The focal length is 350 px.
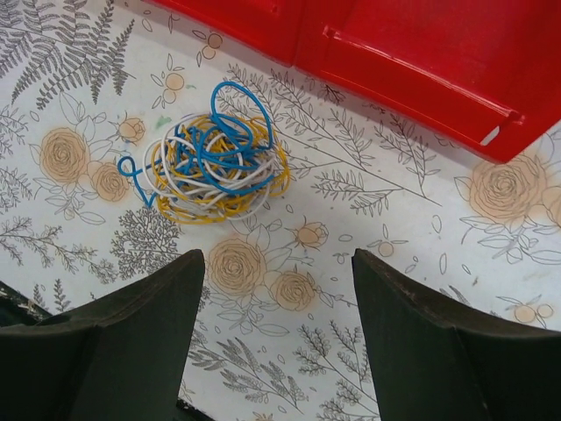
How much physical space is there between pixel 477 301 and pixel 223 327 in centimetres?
16.3

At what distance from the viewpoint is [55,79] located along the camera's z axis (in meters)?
0.239

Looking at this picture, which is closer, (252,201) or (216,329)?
(252,201)

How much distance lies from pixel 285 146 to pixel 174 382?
5.86 inches

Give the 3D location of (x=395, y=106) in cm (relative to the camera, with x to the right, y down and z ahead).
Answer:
(5.8, -5.5, 17.4)

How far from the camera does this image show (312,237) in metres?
0.220

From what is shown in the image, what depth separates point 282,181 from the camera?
0.219m

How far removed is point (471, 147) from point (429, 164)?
0.107 feet

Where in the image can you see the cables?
(210, 165)

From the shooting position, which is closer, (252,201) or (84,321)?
(84,321)

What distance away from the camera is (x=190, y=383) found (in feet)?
0.804

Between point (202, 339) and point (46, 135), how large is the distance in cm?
18.4

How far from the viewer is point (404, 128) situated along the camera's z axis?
20.4cm

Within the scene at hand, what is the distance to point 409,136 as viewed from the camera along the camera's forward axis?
20.4cm

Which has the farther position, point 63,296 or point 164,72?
point 63,296

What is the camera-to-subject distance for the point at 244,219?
226 mm

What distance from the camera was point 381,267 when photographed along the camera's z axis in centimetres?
11.9

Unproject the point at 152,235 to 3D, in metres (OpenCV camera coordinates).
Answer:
(-0.089, 0.015, 0.238)
